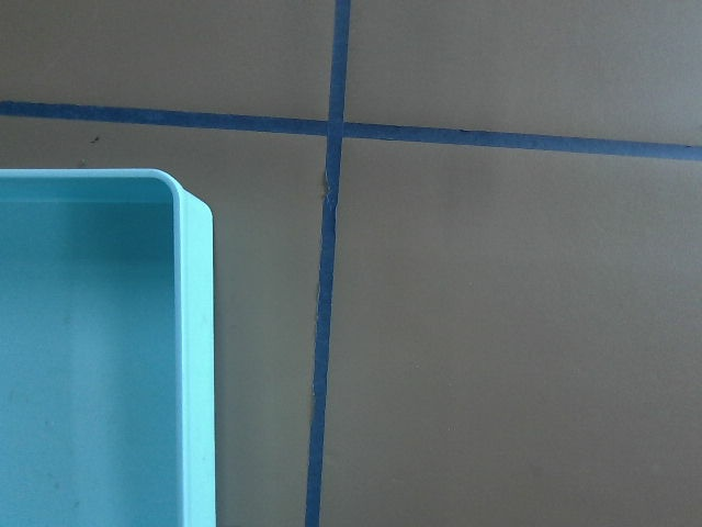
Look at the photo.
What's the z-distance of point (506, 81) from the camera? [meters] 0.351
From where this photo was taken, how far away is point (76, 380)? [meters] 0.350
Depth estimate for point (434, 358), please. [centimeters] 36.1
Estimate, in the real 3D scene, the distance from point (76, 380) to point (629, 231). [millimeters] 401
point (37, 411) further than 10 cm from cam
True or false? true
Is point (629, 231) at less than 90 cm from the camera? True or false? true
